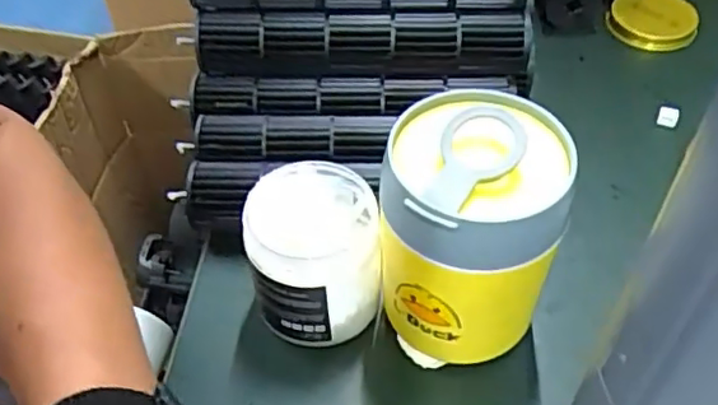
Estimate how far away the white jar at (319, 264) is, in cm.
41.0
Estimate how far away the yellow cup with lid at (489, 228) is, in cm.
38.0
